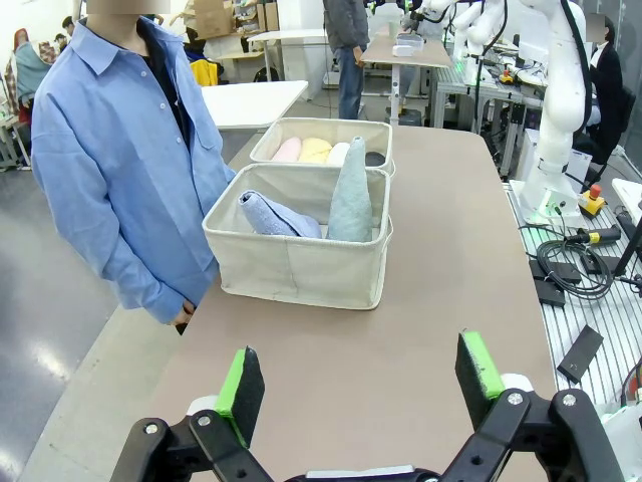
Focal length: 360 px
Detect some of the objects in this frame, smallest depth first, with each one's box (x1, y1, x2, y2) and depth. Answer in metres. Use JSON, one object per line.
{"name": "white fabric bin", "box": [203, 164, 392, 309], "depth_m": 0.544}
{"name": "rolled light green towel", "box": [327, 137, 373, 243], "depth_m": 0.591}
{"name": "rolled black towel", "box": [365, 152, 385, 167], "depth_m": 0.821}
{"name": "rolled white towel", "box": [326, 143, 350, 167], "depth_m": 0.823}
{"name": "white fabric bin", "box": [250, 117, 395, 178], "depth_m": 0.834}
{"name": "rolled pink towel", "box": [271, 137, 302, 163], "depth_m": 0.836}
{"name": "rolled yellow towel", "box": [299, 138, 332, 164], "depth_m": 0.840}
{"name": "white table", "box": [203, 80, 308, 131], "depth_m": 1.440}
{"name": "white table", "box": [361, 35, 452, 126], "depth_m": 2.296}
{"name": "clear plastic container", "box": [396, 34, 424, 51], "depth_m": 2.366}
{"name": "white table", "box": [249, 29, 328, 81], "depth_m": 3.416}
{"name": "white table", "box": [216, 51, 263, 83], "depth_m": 3.941}

